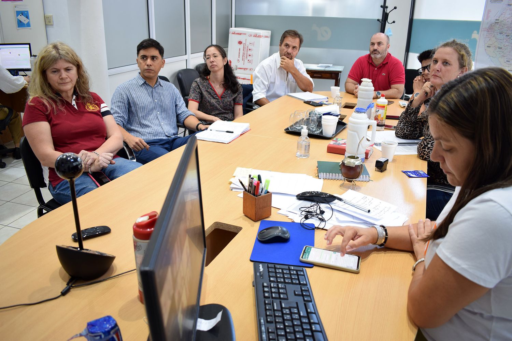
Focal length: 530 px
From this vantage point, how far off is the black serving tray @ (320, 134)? around 261.7 cm
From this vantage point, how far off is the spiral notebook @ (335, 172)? around 203.5 cm
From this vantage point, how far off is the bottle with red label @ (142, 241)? around 117.6 cm
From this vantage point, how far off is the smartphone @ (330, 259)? around 145.3 cm
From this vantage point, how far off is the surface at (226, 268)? around 142.6 cm
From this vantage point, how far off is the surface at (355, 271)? around 141.2 cm
